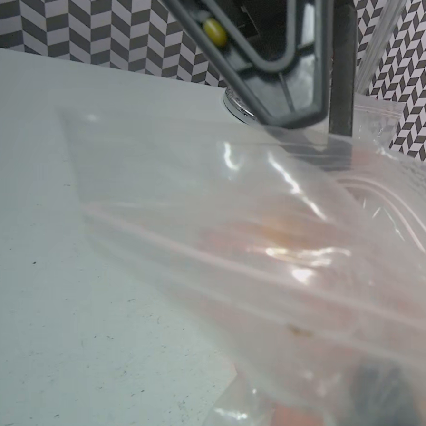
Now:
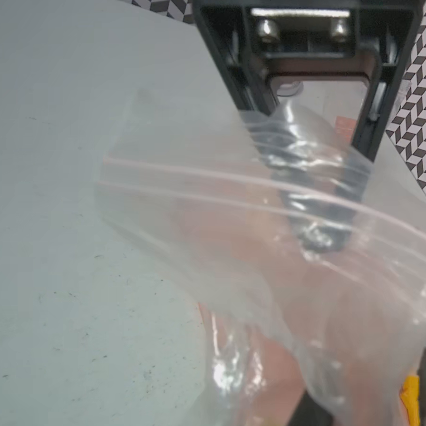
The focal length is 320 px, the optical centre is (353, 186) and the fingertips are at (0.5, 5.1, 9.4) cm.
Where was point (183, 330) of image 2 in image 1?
[211, 361]
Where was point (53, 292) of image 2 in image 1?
[91, 335]
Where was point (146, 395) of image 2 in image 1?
[182, 424]
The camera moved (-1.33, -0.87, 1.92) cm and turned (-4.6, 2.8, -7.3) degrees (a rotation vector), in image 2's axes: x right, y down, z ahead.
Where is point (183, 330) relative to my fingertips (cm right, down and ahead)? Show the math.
Same point in image 1: (211, 361)
Lens distortion: small, but non-square pixels can throw off triangulation
Estimated depth ≈ 26.1 cm
Right of the camera ≈ -14.0 cm
Down from the camera ≈ 11.0 cm
Offset = (right, down, depth) - fingertips = (-14.0, 11.0, 26.1) - (0.5, 5.1, 9.4) = (-14.5, 5.9, 16.7) cm
Would closing now pinch that exact spot? no
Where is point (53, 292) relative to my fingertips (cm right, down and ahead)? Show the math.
Same point in image 1: (91, 335)
Lens distortion: small, but non-square pixels can throw off triangulation
Estimated depth ≈ 22.9 cm
Right of the camera ≈ -21.7 cm
Down from the camera ≈ 7.0 cm
Offset = (right, down, depth) - fingertips = (-21.7, 7.0, 22.9) - (0.5, 5.1, 9.4) = (-22.2, 1.9, 13.5) cm
Would closing now pinch that exact spot? no
